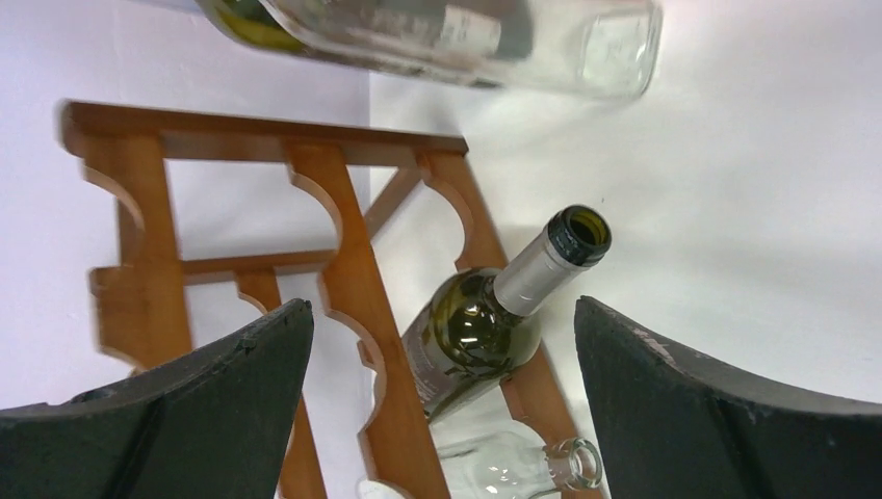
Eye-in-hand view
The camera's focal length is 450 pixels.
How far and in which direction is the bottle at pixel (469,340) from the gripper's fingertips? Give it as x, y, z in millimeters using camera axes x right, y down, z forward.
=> 15, 35, 119
